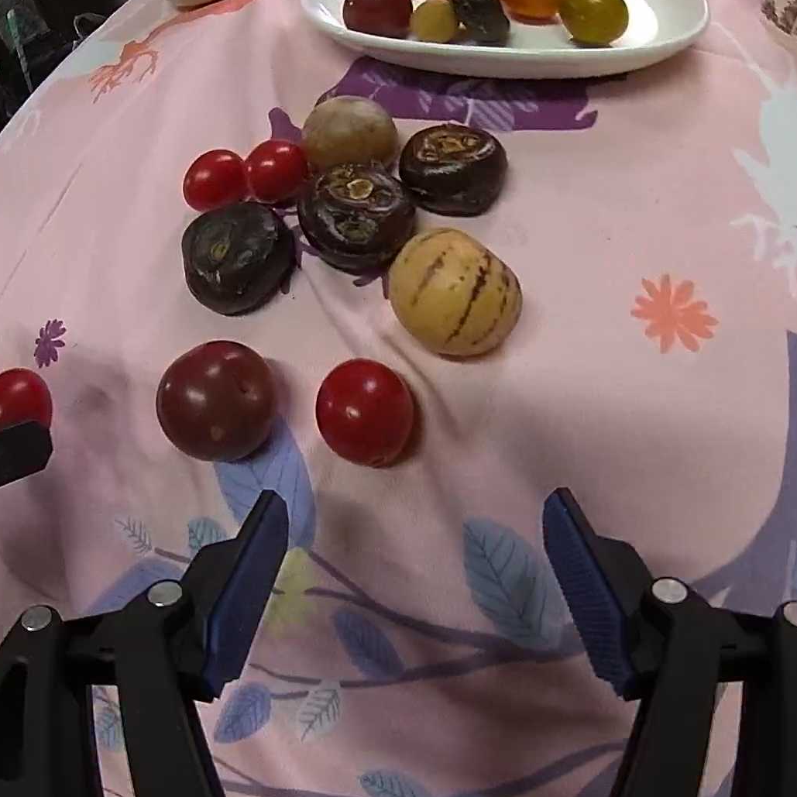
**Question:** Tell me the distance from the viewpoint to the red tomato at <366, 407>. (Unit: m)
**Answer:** I'd estimate 0.14 m.

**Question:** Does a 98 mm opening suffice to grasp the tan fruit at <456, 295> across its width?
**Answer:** Yes

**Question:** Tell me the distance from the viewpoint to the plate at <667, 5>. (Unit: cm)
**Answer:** It's roughly 21 cm from the lens.

